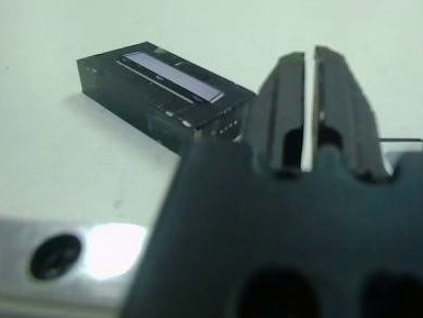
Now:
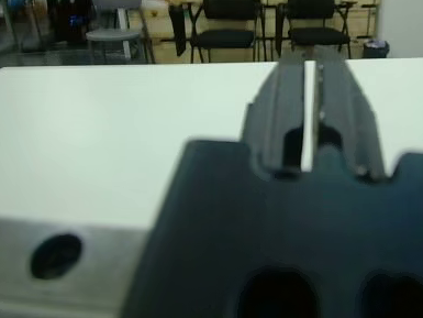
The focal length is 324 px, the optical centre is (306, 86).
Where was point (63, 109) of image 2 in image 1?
out of view
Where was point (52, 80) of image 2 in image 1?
out of view
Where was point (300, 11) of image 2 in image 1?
out of view
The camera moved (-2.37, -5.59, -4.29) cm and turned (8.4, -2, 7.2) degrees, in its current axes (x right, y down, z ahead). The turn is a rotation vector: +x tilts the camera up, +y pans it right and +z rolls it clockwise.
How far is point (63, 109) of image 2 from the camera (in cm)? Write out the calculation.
Match in image 1: out of view, so can't triangulate
Depth ≈ 48.1 cm
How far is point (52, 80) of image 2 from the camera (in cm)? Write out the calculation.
Match in image 1: out of view, so can't triangulate
Depth ≈ 58.4 cm
